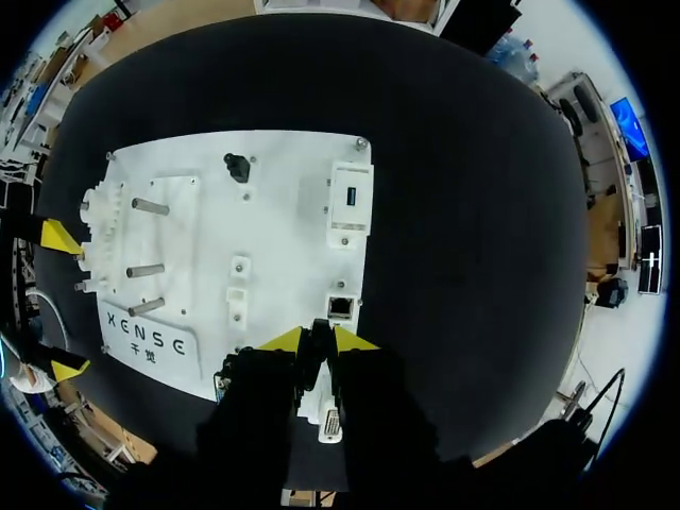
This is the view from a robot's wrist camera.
**Question:** depth of the spot at pixel [281, 276]
Use cm. No need to be exact.
**Answer:** 17

**Question:** depth of the spot at pixel [439, 289]
Use cm. No need to be exact.
**Answer:** 18

**Question:** depth of the Ethernet socket at [340, 306]
Use cm. No need to be exact.
**Answer:** 15

**Question:** depth of the USB socket at [351, 198]
Use cm. No need to be exact.
**Answer:** 15

